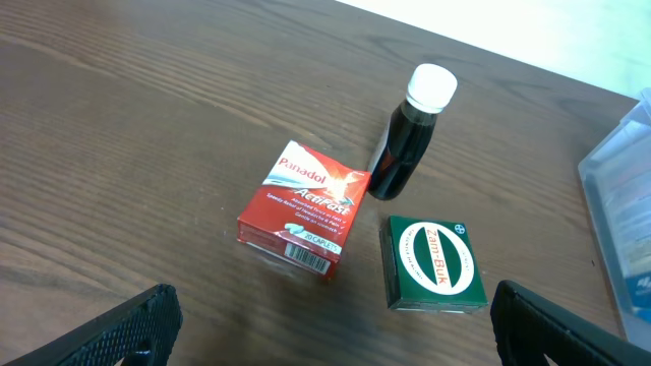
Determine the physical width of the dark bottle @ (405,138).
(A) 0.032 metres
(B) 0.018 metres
(A) 0.032 metres

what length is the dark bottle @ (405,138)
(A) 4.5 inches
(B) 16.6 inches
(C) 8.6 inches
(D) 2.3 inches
(A) 4.5 inches

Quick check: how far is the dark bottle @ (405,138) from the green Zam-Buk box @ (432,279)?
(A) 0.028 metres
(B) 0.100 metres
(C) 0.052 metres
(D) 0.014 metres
(B) 0.100 metres

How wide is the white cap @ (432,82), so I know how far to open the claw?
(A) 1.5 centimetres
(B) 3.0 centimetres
(B) 3.0 centimetres

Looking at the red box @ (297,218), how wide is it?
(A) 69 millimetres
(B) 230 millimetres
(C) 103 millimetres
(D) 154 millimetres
(A) 69 millimetres

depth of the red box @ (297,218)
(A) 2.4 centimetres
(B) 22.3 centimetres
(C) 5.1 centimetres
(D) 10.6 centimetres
(B) 22.3 centimetres

